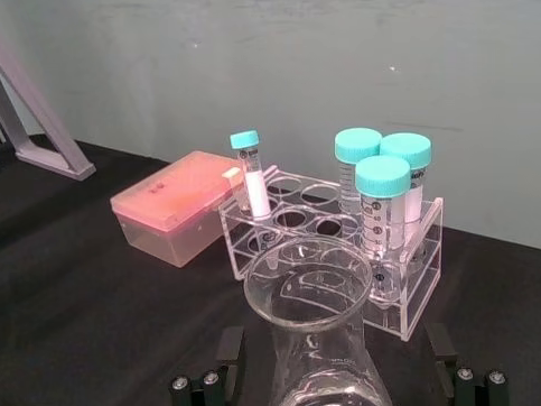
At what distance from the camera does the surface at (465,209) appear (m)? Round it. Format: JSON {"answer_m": 0.68}
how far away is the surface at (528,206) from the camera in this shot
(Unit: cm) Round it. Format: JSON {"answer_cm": 62}
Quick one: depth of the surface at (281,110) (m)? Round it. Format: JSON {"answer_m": 0.80}
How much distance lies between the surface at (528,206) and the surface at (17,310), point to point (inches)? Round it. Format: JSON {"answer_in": 25}
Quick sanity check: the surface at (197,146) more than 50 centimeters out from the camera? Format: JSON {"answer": true}
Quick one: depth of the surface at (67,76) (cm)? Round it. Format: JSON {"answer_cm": 118}
